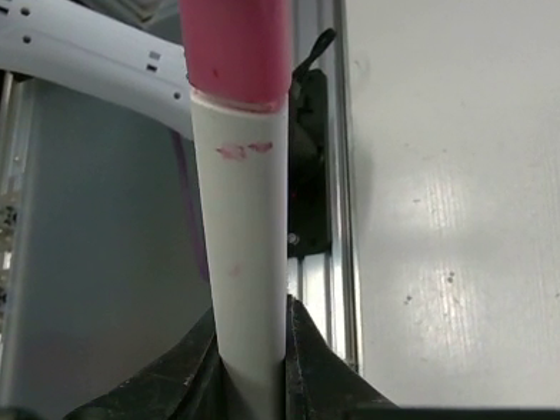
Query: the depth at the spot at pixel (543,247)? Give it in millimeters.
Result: About 449 mm.
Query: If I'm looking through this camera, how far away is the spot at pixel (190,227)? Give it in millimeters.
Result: Maybe 639 mm.
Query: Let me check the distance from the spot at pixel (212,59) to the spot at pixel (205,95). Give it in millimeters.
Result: Around 5 mm.
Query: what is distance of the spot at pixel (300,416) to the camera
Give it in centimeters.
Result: Around 7.7 cm.
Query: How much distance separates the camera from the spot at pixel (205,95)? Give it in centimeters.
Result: It's roughly 7.0 cm from the lens.
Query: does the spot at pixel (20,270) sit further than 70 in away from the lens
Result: Nope.
